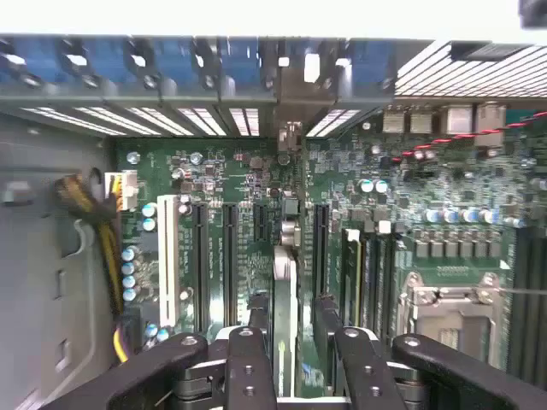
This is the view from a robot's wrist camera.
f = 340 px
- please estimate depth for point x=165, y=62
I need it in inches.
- 4.1 in
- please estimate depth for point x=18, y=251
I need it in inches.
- 5.7 in
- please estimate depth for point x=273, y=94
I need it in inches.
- 4.7 in
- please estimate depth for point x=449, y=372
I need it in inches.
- 3.4 in
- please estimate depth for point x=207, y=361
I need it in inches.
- 3.8 in
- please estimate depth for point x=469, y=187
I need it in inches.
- 9.2 in
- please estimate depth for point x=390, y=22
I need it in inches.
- 3.0 in
